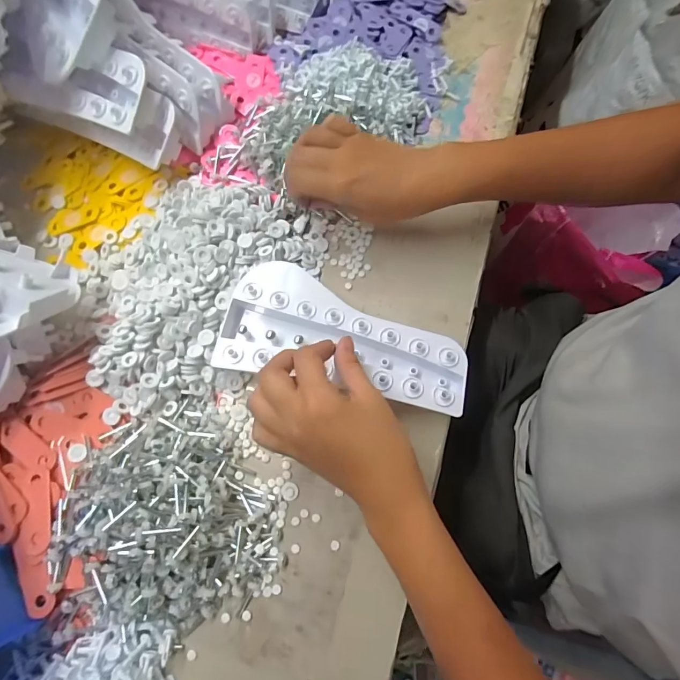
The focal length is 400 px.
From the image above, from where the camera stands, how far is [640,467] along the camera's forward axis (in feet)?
0.870

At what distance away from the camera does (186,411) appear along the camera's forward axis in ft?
1.247

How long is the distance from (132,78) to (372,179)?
250 mm

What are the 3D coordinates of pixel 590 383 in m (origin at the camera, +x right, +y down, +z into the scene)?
(0.217, 0.037, 0.347)

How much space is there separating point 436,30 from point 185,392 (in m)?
0.565

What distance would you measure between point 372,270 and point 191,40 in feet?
1.235

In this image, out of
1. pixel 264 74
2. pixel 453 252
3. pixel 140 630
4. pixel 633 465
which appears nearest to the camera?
pixel 633 465

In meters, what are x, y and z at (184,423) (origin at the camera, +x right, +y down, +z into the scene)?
(-0.143, 0.077, 0.367)

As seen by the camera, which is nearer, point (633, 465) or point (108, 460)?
point (633, 465)

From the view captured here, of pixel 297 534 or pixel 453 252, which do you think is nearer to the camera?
pixel 297 534

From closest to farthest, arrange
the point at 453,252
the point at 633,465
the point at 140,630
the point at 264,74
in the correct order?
1. the point at 633,465
2. the point at 140,630
3. the point at 453,252
4. the point at 264,74

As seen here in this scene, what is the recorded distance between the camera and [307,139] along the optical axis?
364 millimetres

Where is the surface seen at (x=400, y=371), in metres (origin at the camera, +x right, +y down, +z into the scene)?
(0.057, 0.030, 0.372)

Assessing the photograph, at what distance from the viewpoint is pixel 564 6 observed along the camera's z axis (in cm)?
93.0

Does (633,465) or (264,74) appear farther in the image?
(264,74)

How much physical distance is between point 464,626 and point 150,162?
48.6cm

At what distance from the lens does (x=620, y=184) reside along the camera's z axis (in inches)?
14.81

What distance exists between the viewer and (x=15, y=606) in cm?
31.3

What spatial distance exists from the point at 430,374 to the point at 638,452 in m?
0.165

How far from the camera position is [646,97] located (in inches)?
24.07

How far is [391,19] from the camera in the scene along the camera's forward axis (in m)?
0.537

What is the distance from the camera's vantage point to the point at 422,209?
37.6cm

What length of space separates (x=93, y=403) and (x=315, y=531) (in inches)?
9.24
